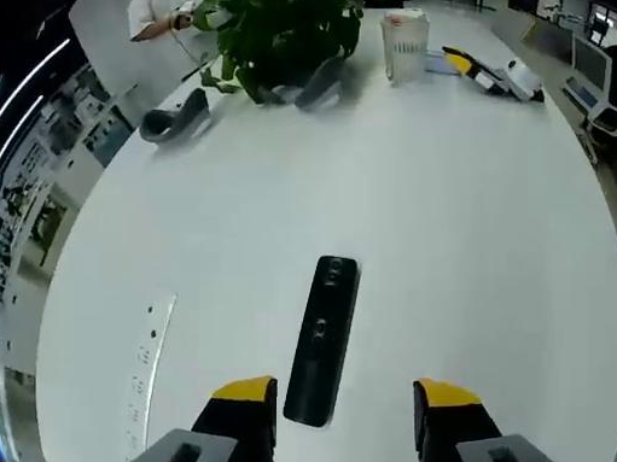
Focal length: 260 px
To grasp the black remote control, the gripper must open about 4 centimetres.
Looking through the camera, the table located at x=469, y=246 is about 23 centimetres away.
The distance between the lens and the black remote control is 20 centimetres.
